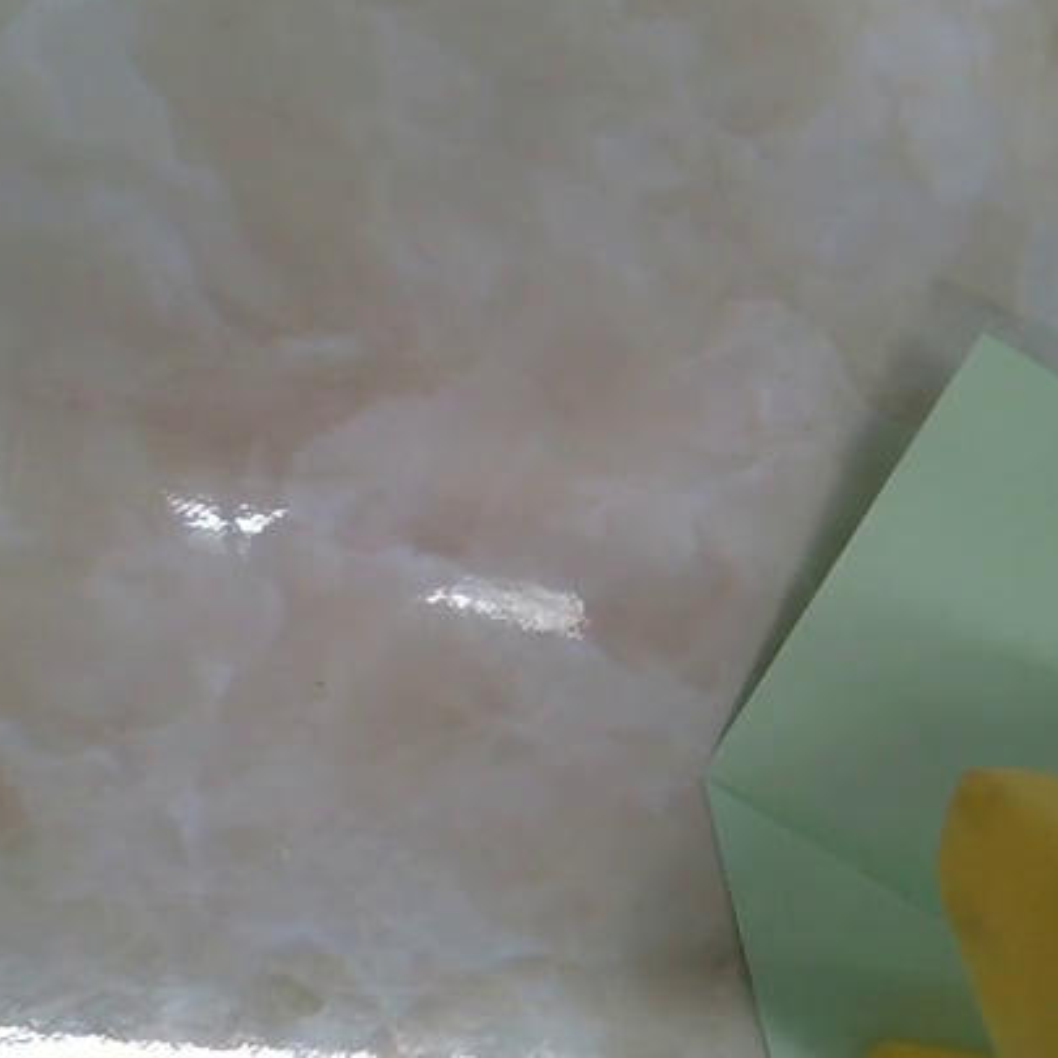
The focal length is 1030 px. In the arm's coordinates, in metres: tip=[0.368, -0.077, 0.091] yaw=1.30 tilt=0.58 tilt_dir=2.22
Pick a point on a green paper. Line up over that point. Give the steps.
Green paper: pixel (1051, 594)
Going straight down, the gripper lands at: (251, 652)
Offset right in the picture ≈ 0.133 m
Offset up in the picture ≈ 0.007 m
Picture right, in the arm's axes = (cos(yaw), sin(yaw)) = (cos(1.30), sin(1.30)) = (0.267, 0.964)
Picture up, in the arm's axes = (-sin(yaw), cos(yaw)) = (-0.964, 0.267)
Move = offset right × picture right + offset up × picture up = 0.133 × (0.267, 0.964) + 0.007 × (-0.964, 0.267) = (0.029, 0.130) m
Target = tip + move = (0.368, -0.077) + (0.029, 0.130) = (0.397, 0.053) m
Distance to move = √(0.029² + 0.130²) = 0.133 m
Lined up to begin with (within 0.02 m)? 0.133 ≥ 0.02, so no
